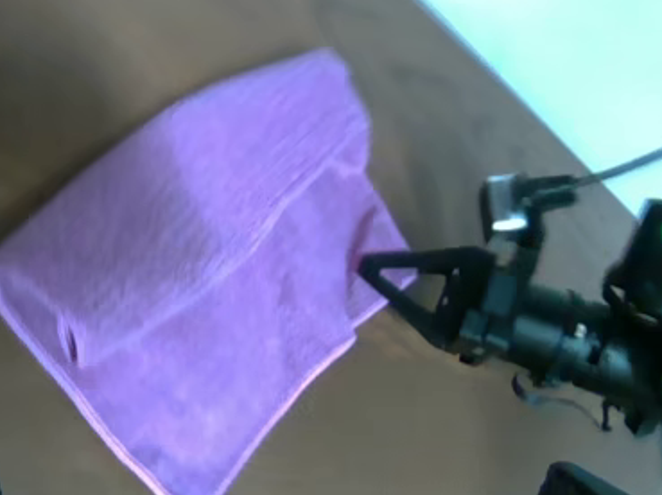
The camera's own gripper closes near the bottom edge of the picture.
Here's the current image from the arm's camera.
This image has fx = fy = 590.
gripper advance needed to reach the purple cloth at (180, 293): 20.2 cm
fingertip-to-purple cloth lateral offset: 4.3 cm to the left
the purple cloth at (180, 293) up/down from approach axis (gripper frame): 6.7 cm down
